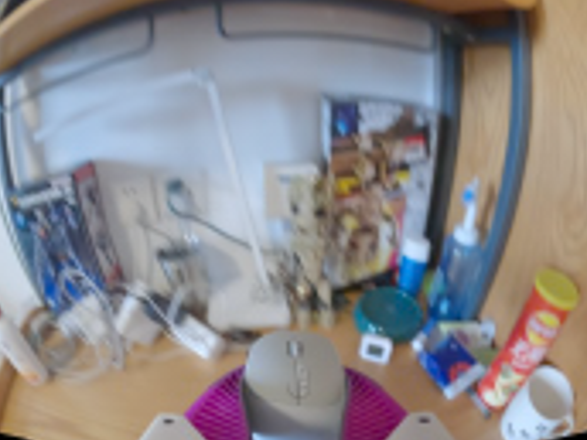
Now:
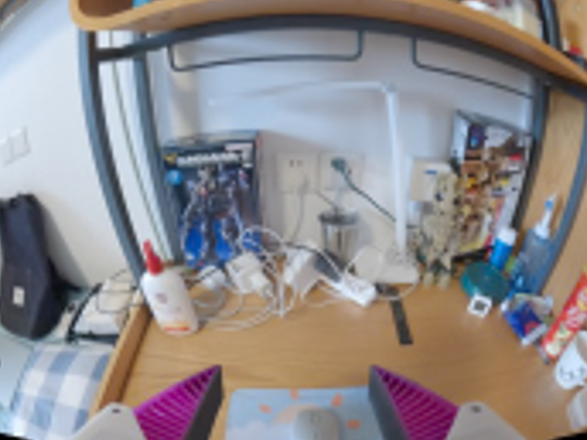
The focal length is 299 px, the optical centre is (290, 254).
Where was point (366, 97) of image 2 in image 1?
[193, 98]
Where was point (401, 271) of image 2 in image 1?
[265, 310]
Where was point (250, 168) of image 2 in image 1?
[74, 204]
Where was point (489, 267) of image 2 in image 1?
[396, 293]
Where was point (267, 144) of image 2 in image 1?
[101, 174]
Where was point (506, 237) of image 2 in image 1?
[415, 250]
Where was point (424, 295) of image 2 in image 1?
hidden
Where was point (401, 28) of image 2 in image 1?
out of view
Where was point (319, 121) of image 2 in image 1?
[147, 138]
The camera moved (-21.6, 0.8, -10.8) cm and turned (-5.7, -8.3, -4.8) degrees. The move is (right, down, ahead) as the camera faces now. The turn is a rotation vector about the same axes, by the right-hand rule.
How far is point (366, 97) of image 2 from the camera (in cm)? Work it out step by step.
Match in image 1: (193, 98)
Lens distortion: too large to triangulate
Depth by eye ≈ 51.7 cm
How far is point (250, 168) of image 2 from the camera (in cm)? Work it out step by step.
Match in image 1: (74, 204)
Lens distortion: too large to triangulate
Depth by eye ≈ 53.5 cm
